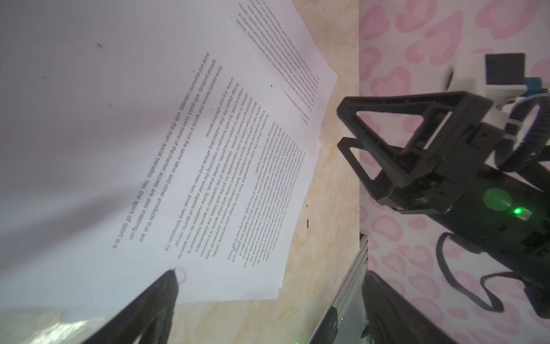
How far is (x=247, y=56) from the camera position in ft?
0.573

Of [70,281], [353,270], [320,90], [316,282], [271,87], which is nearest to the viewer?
[70,281]

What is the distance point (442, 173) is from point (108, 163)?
21.3 centimetres

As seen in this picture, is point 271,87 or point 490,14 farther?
point 490,14

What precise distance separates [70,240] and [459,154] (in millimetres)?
241

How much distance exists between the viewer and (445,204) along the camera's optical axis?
5.15 inches

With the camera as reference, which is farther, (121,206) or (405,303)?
(121,206)

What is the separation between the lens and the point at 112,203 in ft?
0.379

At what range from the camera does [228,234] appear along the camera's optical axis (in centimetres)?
18.1

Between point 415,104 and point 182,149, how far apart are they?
0.567 ft

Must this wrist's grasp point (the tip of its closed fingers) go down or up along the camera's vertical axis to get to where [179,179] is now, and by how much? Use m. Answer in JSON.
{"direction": "up", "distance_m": 0.046}

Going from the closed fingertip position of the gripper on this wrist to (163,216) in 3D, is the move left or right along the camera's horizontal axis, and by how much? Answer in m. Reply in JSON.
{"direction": "left", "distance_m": 0.075}

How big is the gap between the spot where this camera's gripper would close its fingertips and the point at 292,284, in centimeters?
20.9

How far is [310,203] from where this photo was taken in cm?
28.6

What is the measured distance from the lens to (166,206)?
0.138 metres

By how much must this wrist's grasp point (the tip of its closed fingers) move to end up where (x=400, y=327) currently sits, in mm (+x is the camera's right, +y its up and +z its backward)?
(47, 0, 27)

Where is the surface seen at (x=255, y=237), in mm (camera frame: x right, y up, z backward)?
(-14, -66, -208)

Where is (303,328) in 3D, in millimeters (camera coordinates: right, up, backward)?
(57, -238, -315)

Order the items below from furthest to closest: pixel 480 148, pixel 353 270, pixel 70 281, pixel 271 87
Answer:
1. pixel 353 270
2. pixel 271 87
3. pixel 480 148
4. pixel 70 281

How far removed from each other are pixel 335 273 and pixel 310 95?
32.4 centimetres

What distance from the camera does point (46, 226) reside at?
9.7 centimetres

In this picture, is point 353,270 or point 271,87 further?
point 353,270

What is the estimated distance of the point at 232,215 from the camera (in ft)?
0.599

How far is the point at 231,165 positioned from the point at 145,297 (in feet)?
0.370

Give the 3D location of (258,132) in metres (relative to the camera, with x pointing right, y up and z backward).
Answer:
(-0.011, 0.038, -0.194)

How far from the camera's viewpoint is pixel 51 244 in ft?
0.325

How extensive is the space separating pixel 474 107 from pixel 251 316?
25.9 centimetres
